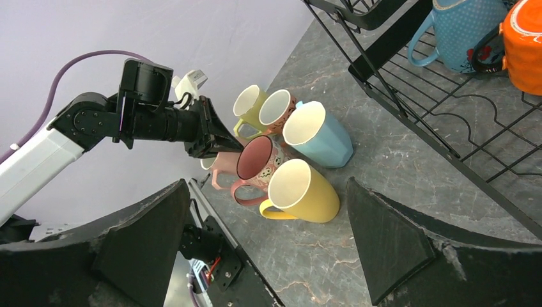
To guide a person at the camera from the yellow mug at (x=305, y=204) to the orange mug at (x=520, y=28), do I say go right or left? Right
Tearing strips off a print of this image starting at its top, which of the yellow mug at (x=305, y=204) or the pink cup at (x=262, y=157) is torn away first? The pink cup
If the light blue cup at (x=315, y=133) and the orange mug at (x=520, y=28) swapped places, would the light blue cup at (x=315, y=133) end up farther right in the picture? Yes
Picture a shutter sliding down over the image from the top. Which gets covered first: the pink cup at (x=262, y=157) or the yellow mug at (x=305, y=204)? The pink cup
